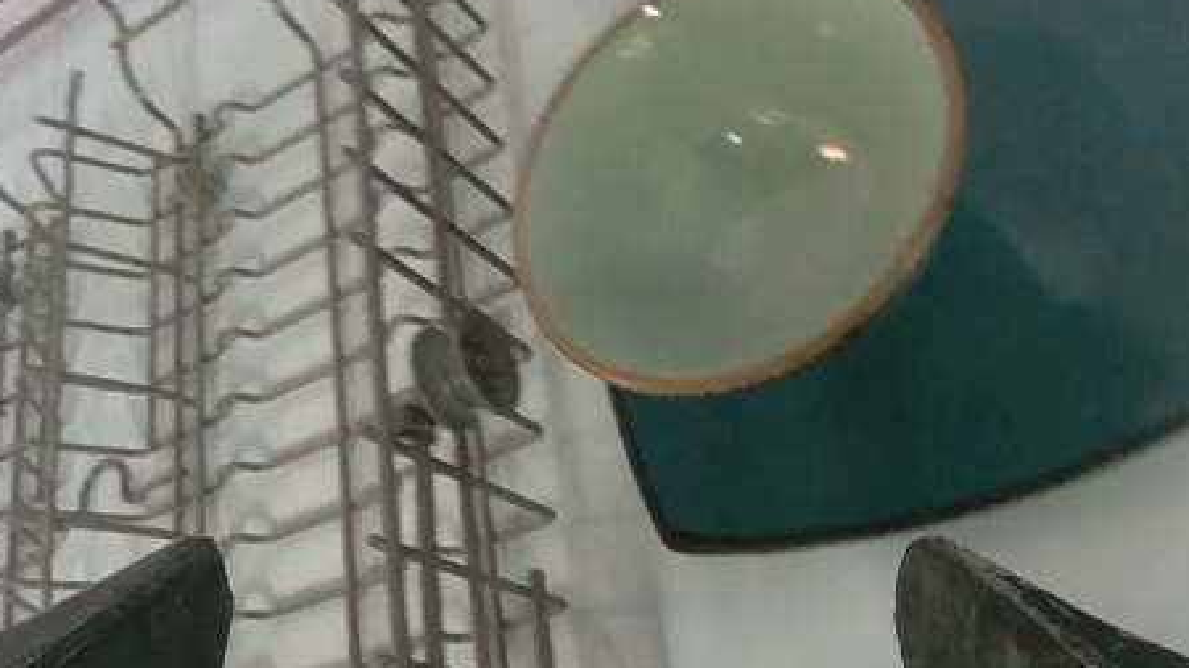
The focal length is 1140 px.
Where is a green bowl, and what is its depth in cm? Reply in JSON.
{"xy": [738, 159], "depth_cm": 31.8}
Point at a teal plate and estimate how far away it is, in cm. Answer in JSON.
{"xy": [1124, 238], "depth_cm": 28.0}
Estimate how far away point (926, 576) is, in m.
0.137
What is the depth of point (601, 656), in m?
0.332
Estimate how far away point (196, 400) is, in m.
0.454
